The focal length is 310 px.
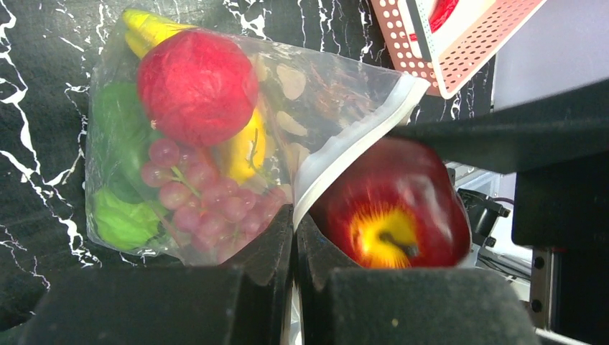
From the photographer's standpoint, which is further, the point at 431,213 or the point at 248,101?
the point at 248,101

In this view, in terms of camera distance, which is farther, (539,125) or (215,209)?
(215,209)

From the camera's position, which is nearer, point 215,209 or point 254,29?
point 215,209

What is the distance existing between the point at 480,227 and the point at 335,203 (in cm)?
41.9

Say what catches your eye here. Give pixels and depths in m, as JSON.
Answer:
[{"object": "zip-top bag", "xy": [143, 180], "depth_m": 0.220}, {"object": "red round fruit", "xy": [197, 86], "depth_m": 0.187}, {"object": "whitish zipper", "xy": [359, 136], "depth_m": 0.126}]

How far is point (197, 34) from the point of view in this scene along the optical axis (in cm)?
19.3

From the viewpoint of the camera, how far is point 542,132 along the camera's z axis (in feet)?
0.383

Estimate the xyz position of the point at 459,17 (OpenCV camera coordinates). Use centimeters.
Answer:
(26.1, -25.8, 50.1)

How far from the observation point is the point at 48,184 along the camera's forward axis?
0.278m

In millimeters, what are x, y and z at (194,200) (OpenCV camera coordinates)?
(-74, 18, 218)

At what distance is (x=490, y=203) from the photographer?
450 mm

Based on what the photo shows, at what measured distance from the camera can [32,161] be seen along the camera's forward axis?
26.8 centimetres

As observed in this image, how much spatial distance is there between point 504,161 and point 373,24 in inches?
13.37

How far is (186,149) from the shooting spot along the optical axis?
20.6 cm

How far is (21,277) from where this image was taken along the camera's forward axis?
285mm

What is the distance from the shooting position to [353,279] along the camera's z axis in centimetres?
3.3

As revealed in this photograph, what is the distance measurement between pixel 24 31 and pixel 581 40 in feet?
2.513

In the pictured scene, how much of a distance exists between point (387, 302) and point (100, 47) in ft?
1.079
